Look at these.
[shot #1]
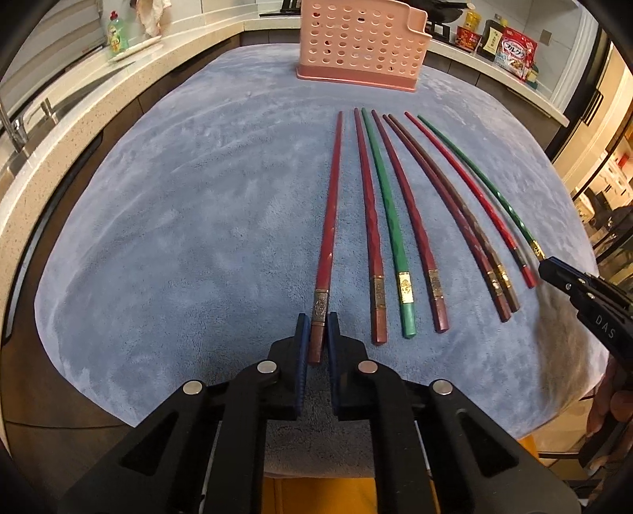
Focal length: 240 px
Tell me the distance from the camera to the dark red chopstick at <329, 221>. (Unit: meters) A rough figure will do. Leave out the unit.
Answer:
0.16
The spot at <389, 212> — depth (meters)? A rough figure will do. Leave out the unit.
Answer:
0.16
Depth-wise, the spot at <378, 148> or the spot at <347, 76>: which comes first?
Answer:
spot at <378, 148>
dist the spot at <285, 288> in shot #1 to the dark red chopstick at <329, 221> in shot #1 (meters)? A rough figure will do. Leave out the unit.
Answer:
0.05
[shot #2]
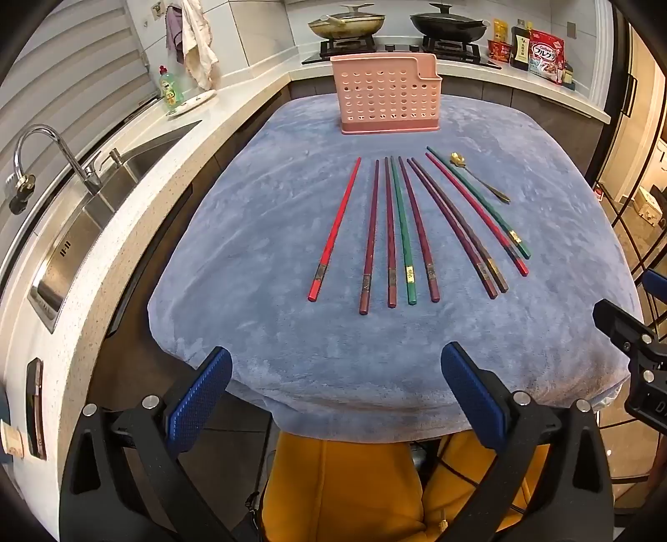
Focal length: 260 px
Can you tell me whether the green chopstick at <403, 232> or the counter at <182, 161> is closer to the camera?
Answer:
green chopstick
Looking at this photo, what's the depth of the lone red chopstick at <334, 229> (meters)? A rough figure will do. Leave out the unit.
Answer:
0.28
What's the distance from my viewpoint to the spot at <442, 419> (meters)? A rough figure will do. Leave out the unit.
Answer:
0.18
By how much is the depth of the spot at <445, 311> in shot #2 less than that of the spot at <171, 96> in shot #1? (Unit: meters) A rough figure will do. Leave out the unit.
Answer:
0.03
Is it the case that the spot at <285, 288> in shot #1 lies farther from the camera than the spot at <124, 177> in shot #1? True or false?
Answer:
False
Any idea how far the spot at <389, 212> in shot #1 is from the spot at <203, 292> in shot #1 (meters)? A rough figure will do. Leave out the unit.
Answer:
0.13
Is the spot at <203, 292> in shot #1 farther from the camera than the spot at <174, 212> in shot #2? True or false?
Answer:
False
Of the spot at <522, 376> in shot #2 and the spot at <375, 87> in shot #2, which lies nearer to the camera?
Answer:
spot at <522, 376> in shot #2
